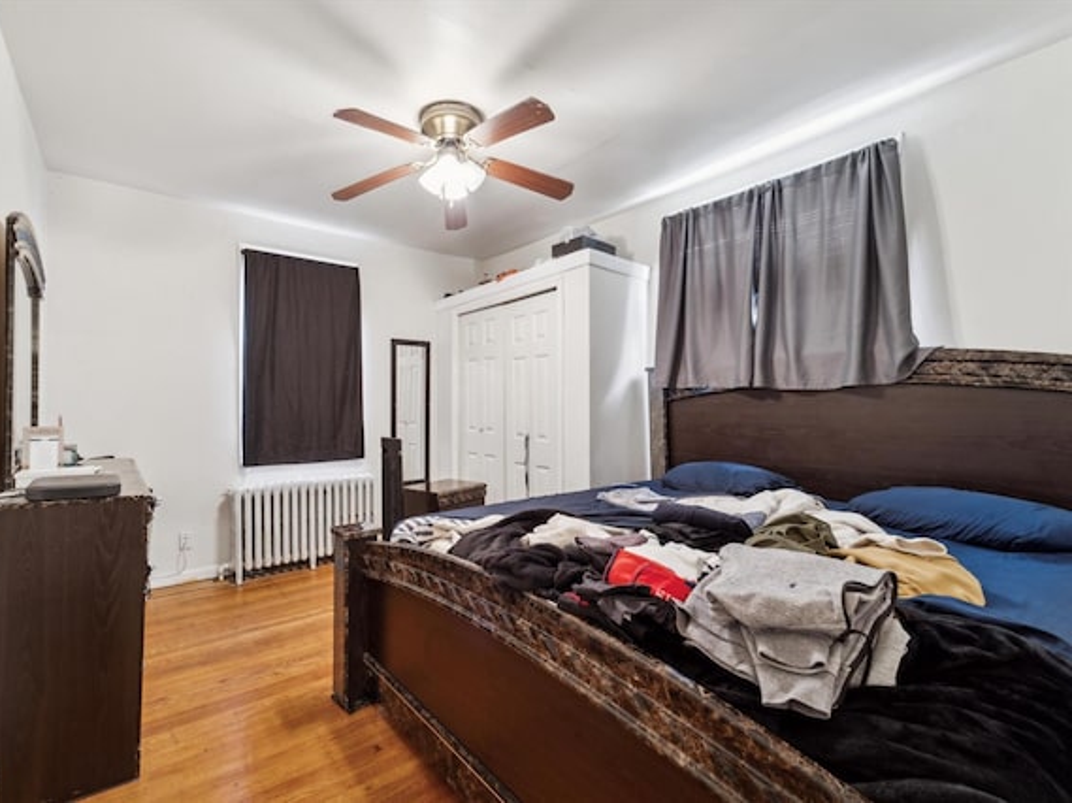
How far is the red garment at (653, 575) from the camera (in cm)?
116.2
